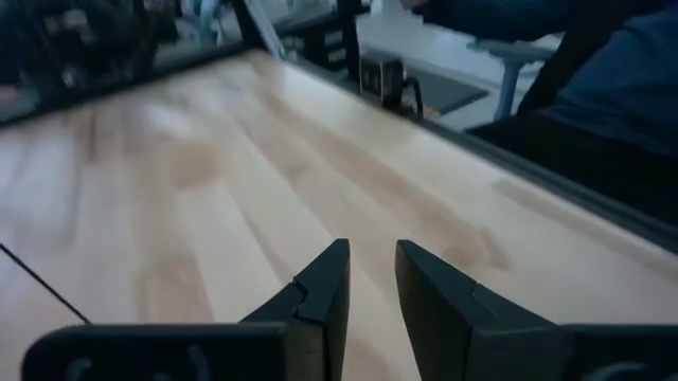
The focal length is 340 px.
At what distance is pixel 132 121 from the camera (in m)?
0.49

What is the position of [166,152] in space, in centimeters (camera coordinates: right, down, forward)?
(-20.3, -4.7, 39.5)

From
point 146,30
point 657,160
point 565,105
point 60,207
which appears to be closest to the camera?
point 60,207

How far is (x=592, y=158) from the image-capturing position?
565 millimetres

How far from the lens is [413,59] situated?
3.01 meters

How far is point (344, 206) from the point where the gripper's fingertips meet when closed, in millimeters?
160

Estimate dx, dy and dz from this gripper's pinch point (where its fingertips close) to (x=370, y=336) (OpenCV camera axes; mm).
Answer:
(5, 57, 72)

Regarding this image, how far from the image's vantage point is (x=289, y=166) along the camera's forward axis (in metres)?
0.33

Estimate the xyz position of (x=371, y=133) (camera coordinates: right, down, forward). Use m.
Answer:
(0.030, -0.061, 0.351)

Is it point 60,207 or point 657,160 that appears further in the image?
point 657,160

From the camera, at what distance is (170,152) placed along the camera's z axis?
39.4 cm

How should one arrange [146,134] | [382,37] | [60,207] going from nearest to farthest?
[60,207], [146,134], [382,37]

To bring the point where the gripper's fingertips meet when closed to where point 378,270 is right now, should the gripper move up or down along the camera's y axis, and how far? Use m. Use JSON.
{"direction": "down", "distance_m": 0.029}

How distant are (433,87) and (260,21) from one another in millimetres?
2239

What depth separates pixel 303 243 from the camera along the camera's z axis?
24.5 centimetres

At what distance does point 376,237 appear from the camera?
0.24m

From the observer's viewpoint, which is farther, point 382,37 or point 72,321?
point 382,37

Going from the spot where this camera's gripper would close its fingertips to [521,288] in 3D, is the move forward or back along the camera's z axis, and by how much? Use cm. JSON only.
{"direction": "forward", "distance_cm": 7.9}

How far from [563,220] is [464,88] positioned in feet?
8.39

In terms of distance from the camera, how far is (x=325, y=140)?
35.7cm

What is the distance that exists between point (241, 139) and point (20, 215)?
228mm

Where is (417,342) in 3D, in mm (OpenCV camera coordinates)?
(18, 36, 83)

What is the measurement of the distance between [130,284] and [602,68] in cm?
78.2

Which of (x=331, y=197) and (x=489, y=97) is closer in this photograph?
(x=331, y=197)

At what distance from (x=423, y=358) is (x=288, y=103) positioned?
0.41m

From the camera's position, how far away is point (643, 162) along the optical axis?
538 mm

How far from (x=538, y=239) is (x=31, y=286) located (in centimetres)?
36.2
